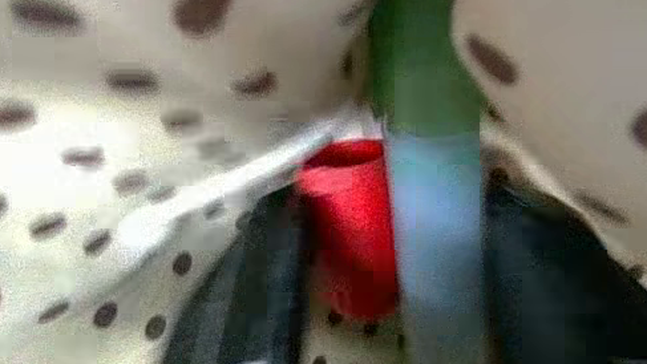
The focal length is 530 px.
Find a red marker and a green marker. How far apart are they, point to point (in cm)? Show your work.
Red marker: at (348, 223), depth ≈ 9.1 cm
Green marker: at (421, 89), depth ≈ 7.5 cm
Offset across the image ≈ 2.4 cm
Depth offset = 9.1 - 7.5 = 1.6 cm
Distance = √(offset across the image² + depth offset²) = √(2.4² + 1.6²) = 2.9 cm
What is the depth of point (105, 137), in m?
0.074
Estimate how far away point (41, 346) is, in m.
0.089
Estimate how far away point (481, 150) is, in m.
0.089
